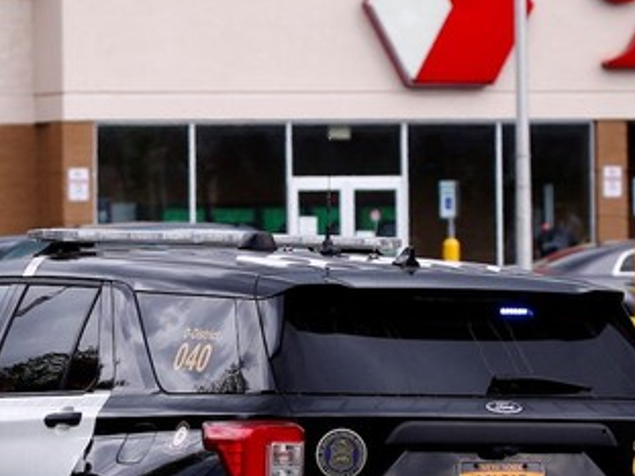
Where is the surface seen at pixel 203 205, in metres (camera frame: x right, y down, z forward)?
(-1.69, -0.48, 43.95)

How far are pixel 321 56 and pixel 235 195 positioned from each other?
2.43 meters

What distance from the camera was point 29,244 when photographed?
90.9 ft

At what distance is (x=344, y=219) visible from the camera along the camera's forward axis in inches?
1743

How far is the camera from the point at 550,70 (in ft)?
146

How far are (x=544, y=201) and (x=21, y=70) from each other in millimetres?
8260

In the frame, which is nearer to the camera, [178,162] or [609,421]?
[609,421]

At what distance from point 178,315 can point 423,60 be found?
113 feet

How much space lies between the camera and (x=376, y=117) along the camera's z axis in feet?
145

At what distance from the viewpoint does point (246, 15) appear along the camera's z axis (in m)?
43.4

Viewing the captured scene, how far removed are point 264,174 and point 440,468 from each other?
35.0m

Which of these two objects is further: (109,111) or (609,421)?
(109,111)

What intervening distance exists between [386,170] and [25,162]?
5.40 metres

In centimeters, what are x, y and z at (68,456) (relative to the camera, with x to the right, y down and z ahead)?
(-82, 72, 982)

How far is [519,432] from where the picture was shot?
9.25m

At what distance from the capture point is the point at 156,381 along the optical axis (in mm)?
9619

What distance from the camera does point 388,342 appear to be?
9435 mm

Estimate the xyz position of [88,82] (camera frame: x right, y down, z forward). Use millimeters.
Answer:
(-3299, -2239, 42929)

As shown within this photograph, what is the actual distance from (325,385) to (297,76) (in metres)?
34.4

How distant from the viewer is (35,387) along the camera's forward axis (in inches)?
403
